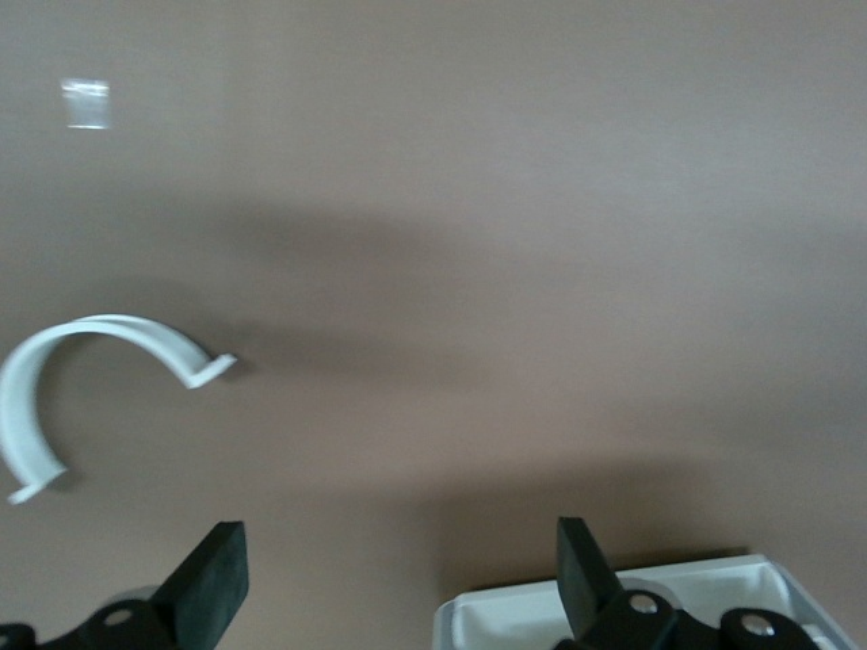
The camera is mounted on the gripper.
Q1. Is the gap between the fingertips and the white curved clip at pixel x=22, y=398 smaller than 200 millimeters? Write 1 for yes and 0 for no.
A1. 0

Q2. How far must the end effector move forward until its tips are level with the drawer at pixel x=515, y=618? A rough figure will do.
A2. 248 millimeters

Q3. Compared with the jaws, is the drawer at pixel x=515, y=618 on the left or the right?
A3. right

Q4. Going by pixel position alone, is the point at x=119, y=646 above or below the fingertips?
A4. below

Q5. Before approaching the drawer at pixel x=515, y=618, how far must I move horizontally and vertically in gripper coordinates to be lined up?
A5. right by 74 millimeters / down by 196 millimeters

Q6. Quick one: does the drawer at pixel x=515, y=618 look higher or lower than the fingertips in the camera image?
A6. lower

